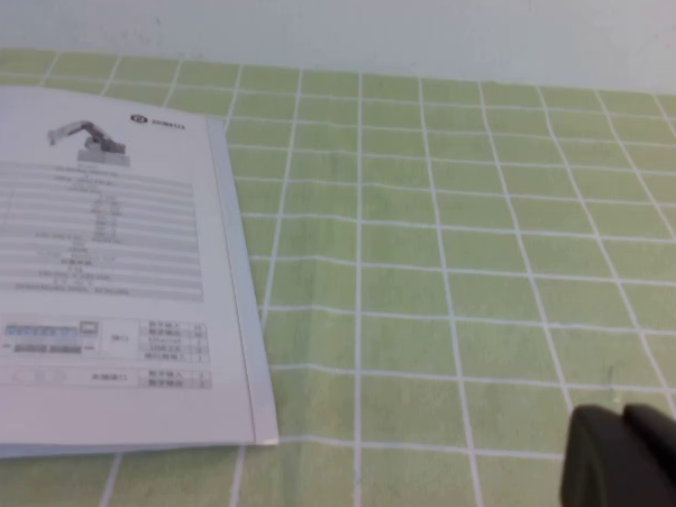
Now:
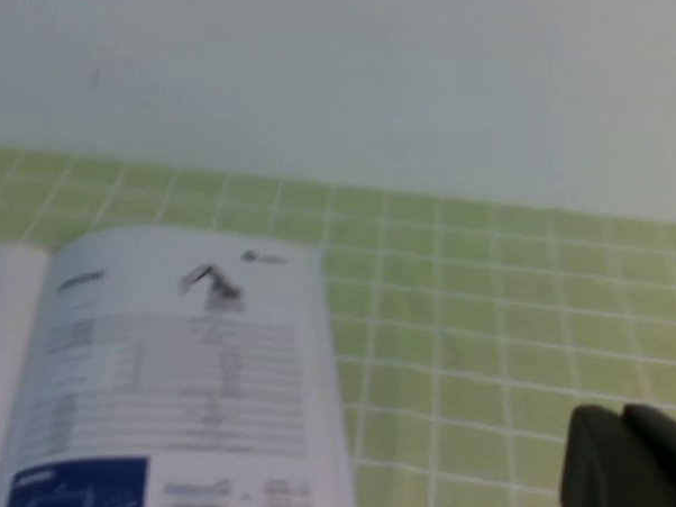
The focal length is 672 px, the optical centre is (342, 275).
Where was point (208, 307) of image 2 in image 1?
[81, 159]
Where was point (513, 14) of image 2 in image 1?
out of view
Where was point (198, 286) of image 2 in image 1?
[69, 139]
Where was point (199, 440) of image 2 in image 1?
[59, 280]
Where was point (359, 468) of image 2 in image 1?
[269, 314]
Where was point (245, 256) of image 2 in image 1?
[132, 119]
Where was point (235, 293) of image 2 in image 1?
[116, 149]
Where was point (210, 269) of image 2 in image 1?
[86, 126]
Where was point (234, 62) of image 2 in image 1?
out of view
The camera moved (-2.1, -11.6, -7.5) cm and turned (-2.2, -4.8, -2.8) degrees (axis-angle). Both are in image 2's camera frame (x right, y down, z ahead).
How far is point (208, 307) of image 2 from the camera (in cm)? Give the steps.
Match in image 1: (81, 159)
Lens distortion: small
With the camera's turn undone = (81, 159) rotated by (2.2, 4.8, 2.8) degrees = (149, 125)
Parallax in y = 125 - 307 = -182 px
Pixels from centre = 125 - 275 = -150 px
Depth = (focal length · move down - pixels from centre · move ahead) / parallax = (672 · (-11.6) - (-150) · (-7.5)) / (-182) = (-7795.2 - 1125) / (-182) = -8920.2 / (-182) = 49.0 cm
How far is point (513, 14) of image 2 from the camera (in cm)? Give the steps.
Match in image 1: out of view, so can't triangulate
Depth by eye ≈ 52.2 cm
